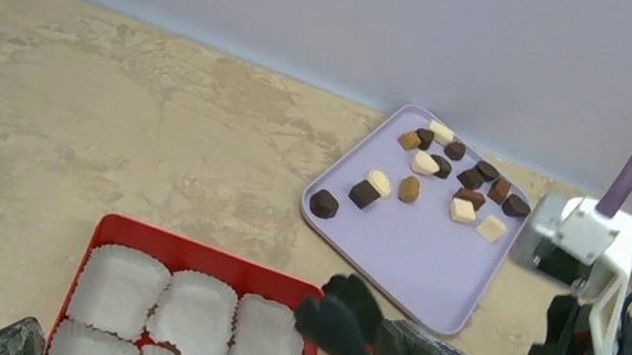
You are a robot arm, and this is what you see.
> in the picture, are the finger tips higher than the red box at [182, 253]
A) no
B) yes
A
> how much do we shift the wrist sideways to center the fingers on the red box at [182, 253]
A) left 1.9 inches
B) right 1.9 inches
A
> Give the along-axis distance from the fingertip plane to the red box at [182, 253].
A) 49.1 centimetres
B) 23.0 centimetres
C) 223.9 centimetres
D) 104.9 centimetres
B
